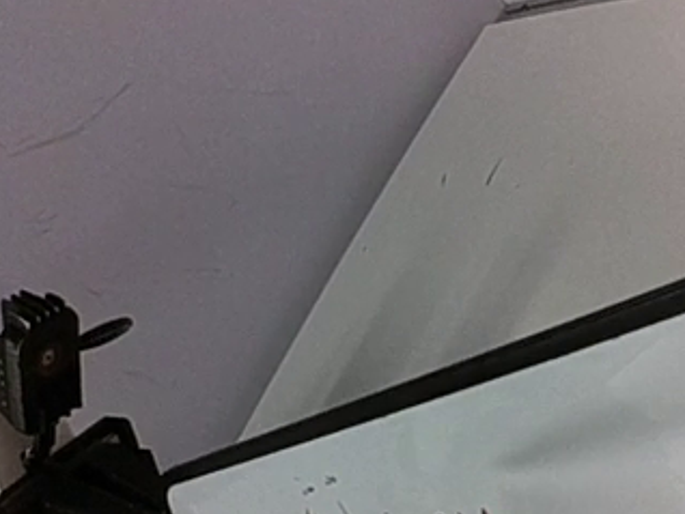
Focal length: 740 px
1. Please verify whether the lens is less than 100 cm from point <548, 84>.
yes
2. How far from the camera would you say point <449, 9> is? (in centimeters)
75.1 cm
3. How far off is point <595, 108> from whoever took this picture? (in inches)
20.6 in
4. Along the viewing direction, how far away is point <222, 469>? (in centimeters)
24.3 cm
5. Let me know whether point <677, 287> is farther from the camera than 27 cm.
no
